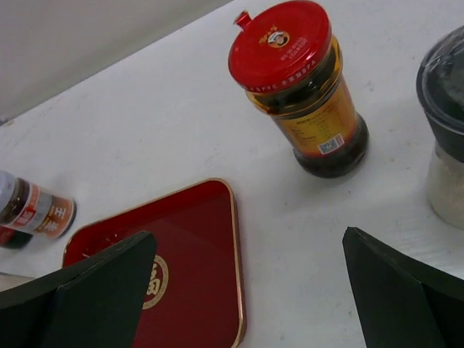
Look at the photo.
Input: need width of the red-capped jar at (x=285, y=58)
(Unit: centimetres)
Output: Looks like 5.6 centimetres.
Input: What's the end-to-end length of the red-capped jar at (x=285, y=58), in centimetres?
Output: 13.7 centimetres or so.
